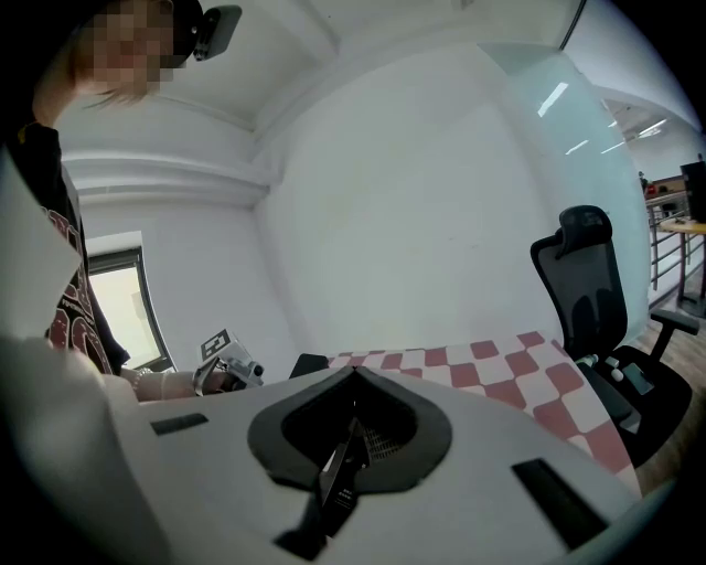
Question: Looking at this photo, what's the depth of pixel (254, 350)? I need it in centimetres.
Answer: 124.3 cm

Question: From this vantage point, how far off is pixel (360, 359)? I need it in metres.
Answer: 0.560 m

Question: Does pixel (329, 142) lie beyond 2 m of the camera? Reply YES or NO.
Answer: NO

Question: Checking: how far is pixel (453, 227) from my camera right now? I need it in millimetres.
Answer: 809 mm

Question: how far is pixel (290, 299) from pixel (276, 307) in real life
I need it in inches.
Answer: 7.8 in

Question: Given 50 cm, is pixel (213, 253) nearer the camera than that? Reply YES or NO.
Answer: NO

